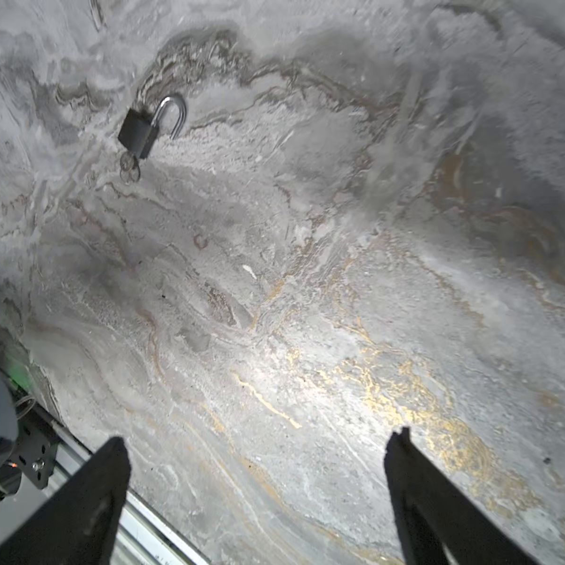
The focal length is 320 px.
How far ahead of the fingertips, along the approach axis, is the small black padlock near (137, 130), in mm? Leave out the unit.
234

Should the TCP slide left or right to align with the small black padlock near (137, 130)?
left

In camera terms, does the TCP go up or down to point at the small black padlock near (137, 130)?
up

